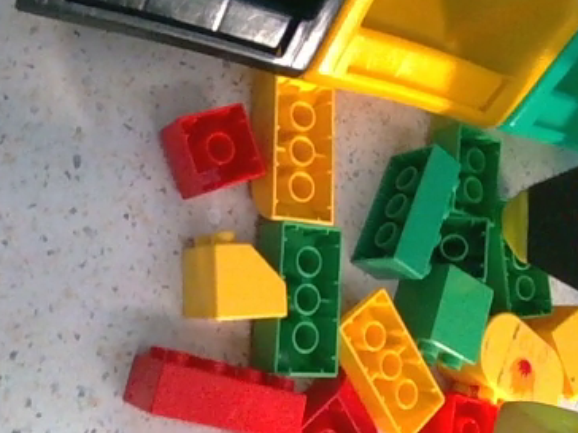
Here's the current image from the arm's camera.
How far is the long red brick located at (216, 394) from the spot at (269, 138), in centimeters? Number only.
10.9
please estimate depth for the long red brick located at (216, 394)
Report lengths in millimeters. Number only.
227
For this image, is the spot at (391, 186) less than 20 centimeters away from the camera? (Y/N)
N
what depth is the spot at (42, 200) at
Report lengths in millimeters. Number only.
230
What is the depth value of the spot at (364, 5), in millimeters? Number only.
253
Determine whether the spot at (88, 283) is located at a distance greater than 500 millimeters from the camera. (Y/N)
N
